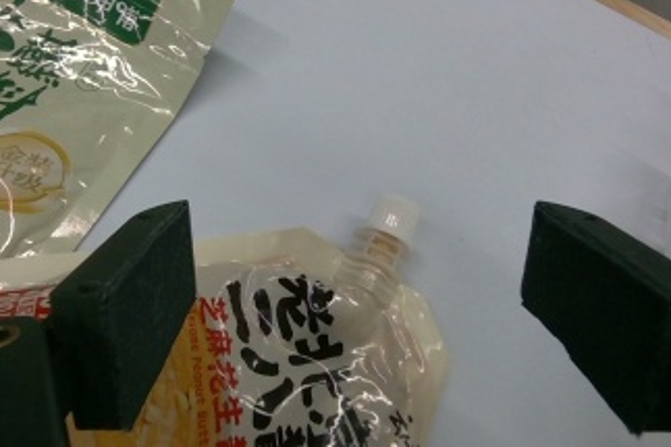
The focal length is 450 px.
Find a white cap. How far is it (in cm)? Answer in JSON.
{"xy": [393, 219], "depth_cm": 18.2}
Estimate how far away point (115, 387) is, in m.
0.064
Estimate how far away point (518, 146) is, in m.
0.225
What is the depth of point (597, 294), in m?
0.079
